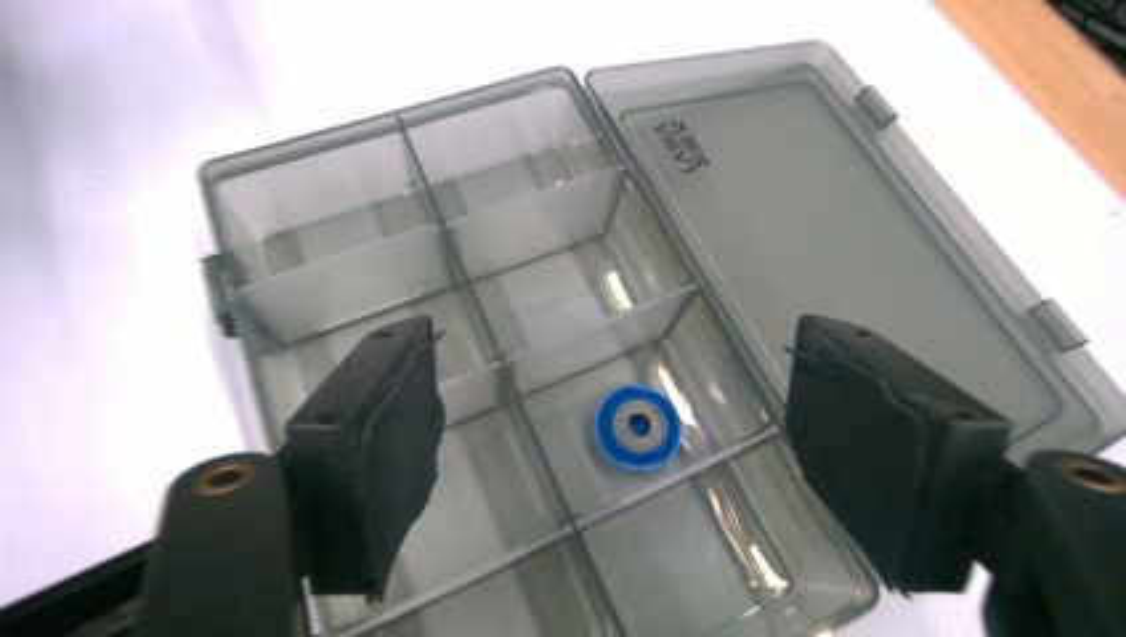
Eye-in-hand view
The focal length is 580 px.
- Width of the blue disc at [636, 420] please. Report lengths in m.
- About 0.029 metres, judging by the image.
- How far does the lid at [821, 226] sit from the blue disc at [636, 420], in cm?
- Approximately 11.6 centimetres.
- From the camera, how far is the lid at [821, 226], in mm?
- I'd say 237 millimetres.
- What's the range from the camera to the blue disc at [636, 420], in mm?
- Approximately 197 millimetres.
